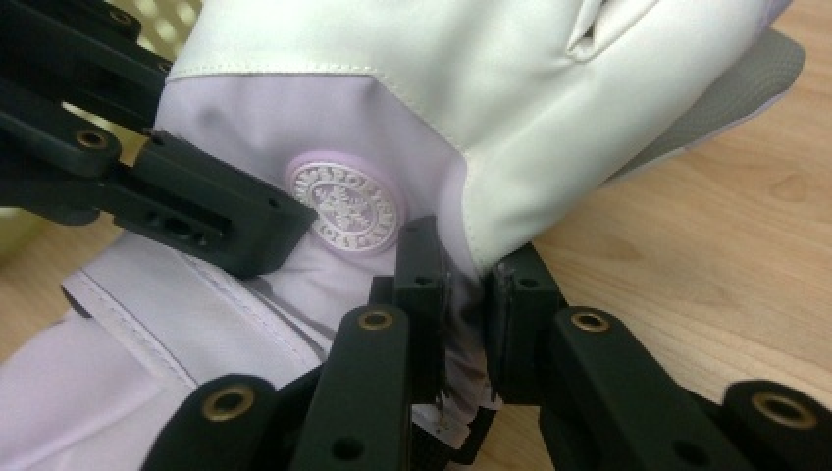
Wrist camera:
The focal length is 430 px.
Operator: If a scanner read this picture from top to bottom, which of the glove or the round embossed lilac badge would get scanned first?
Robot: the glove
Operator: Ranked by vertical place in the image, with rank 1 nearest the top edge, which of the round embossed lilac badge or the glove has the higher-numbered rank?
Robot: the round embossed lilac badge
